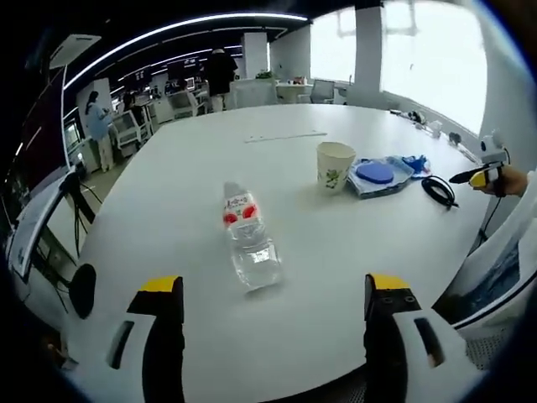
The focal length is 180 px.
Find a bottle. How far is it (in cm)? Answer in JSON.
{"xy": [254, 255], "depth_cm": 18.3}
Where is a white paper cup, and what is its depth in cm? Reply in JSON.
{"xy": [331, 167], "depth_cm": 28.3}
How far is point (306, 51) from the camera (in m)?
3.51
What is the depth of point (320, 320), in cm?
15.7
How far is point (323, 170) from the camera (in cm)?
29.6
